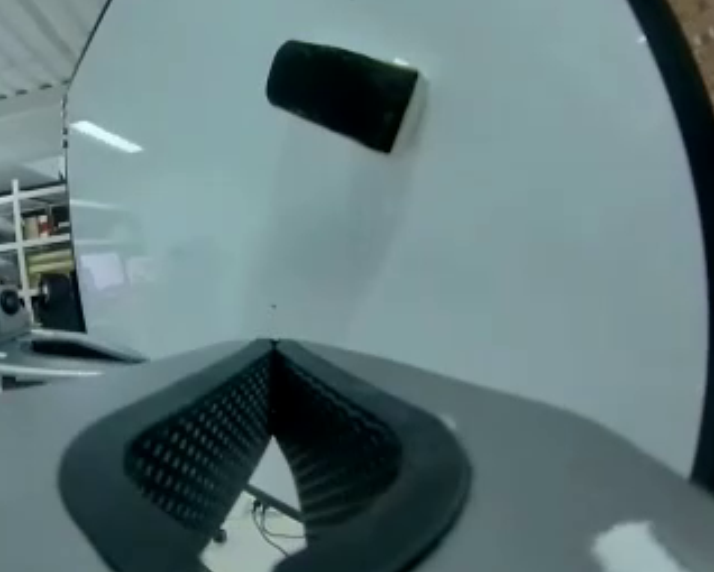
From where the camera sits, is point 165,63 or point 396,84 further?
point 165,63

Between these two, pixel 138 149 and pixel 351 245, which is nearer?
pixel 351 245

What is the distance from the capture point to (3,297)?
171mm

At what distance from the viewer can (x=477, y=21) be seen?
16.7cm

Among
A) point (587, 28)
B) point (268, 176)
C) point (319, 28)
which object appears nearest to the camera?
point (587, 28)

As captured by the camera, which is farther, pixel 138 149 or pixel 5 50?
pixel 5 50

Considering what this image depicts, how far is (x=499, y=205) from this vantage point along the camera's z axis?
0.201m

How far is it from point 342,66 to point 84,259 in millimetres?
914

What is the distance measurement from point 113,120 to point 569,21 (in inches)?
28.00

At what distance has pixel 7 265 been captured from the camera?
271.2cm

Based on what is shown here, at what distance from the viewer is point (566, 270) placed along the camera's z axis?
193 mm

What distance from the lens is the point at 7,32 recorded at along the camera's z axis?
1.246 metres

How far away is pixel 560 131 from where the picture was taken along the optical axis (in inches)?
6.70

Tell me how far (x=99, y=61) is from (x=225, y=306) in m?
0.677

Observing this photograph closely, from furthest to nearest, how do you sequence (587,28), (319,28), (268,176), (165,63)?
(165,63)
(268,176)
(319,28)
(587,28)

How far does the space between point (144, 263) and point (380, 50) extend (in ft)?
1.588

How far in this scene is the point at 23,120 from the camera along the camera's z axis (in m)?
2.335

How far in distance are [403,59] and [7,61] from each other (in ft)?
12.429

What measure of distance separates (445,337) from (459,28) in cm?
20.3

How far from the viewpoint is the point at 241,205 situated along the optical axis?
32.1 cm

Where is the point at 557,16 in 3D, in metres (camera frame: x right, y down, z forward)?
(0.125, -0.139, 0.146)

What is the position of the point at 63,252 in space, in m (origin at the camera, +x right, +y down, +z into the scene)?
(-2.633, -0.124, 2.427)

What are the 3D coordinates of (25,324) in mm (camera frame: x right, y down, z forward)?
(-236, 49, 188)
